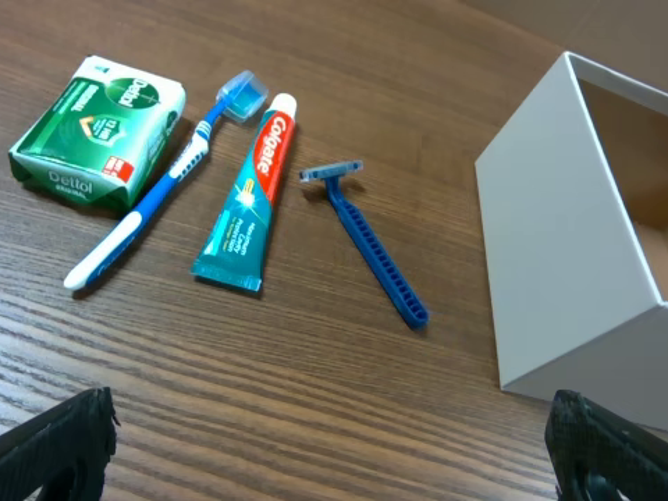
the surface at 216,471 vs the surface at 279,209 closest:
surface at 216,471
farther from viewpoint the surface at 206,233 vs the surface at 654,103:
surface at 654,103
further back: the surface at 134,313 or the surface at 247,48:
surface at 247,48
